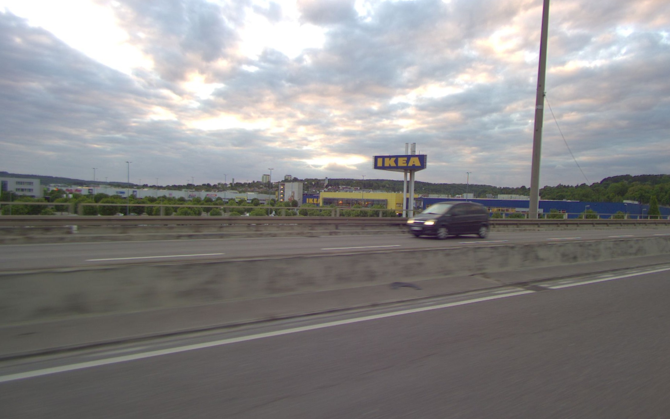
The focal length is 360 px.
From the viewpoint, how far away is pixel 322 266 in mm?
5975

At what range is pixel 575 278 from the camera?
799 cm

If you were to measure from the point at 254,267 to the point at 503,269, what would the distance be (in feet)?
18.8

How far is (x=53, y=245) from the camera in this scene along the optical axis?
1059 cm

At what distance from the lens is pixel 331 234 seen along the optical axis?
629 inches

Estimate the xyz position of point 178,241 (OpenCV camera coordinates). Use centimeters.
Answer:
(-530, 104, 1235)

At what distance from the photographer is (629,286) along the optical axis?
7.28m

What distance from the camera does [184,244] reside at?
11.5m

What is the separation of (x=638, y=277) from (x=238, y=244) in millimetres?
10756

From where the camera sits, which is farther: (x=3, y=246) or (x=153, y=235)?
(x=153, y=235)

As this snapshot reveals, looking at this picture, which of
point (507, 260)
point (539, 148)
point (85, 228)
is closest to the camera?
point (507, 260)

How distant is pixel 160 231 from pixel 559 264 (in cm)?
1280

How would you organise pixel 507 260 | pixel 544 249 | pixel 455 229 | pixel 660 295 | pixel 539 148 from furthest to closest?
pixel 539 148 → pixel 455 229 → pixel 544 249 → pixel 507 260 → pixel 660 295

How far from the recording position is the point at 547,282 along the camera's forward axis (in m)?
7.47

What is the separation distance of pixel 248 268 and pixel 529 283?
5687 millimetres

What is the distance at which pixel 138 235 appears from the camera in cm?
1239

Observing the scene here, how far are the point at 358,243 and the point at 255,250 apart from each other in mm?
4017

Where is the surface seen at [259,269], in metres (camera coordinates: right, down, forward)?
(-1.13, 0.86, 5.46)

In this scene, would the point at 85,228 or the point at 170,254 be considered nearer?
the point at 170,254

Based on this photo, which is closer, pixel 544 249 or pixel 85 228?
pixel 544 249

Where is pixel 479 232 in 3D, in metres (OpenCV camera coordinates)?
(6.59, 1.01, 16.35)

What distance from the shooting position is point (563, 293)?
21.3ft

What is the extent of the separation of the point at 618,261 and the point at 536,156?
26.1m
